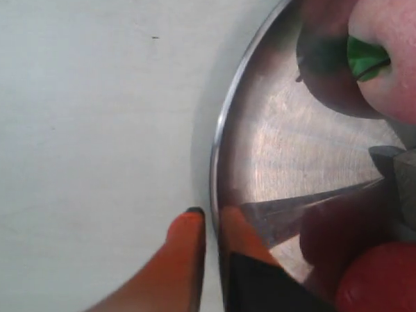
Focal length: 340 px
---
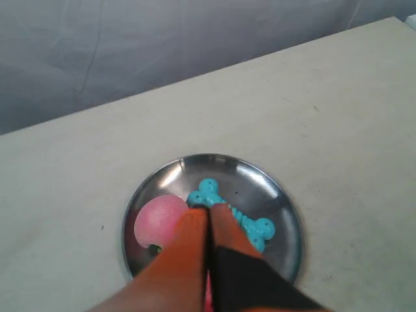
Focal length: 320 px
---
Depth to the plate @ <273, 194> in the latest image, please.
51.4 centimeters
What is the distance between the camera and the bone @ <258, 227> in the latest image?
46.4 centimeters
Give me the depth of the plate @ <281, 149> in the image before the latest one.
17.4 centimeters
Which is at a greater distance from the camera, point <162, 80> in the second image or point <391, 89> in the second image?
Point <162, 80> in the second image
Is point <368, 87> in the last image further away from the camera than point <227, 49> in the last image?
No
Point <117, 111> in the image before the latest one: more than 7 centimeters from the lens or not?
Yes
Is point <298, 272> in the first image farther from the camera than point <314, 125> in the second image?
No
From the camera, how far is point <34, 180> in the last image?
51.3 centimeters
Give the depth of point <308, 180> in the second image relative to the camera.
55.3 centimeters
